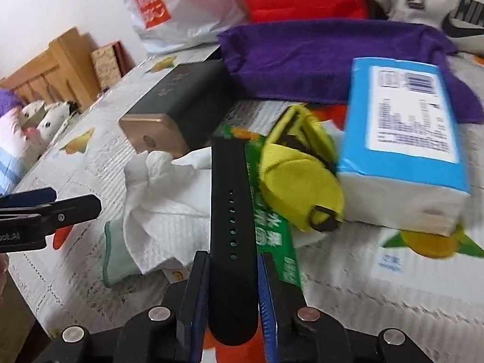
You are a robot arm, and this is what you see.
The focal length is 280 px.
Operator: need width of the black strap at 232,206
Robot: 2.0cm
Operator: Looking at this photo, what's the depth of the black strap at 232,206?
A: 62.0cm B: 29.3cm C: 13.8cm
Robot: C
